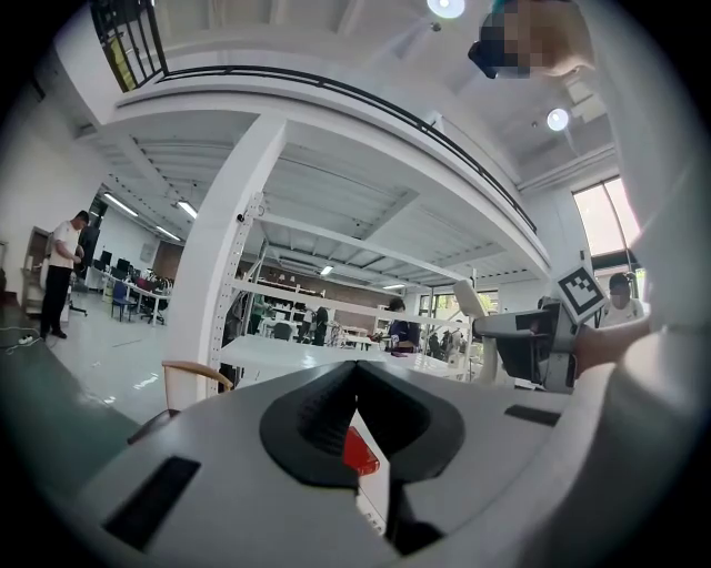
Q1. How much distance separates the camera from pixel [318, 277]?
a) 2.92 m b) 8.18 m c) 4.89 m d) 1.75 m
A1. c) 4.89 m

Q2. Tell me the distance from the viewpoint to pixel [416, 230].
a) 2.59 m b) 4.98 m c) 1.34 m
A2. a) 2.59 m

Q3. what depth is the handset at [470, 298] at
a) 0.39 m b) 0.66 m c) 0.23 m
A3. c) 0.23 m

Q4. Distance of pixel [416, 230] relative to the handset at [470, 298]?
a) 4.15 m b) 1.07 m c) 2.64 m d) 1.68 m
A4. c) 2.64 m

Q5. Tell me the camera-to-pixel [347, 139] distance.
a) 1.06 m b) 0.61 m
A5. a) 1.06 m

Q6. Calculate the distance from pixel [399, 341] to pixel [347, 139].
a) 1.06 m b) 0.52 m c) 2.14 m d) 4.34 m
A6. c) 2.14 m

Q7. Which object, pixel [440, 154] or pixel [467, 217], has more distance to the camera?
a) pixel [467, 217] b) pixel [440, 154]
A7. a) pixel [467, 217]

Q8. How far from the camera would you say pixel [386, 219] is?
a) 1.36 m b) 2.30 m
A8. b) 2.30 m

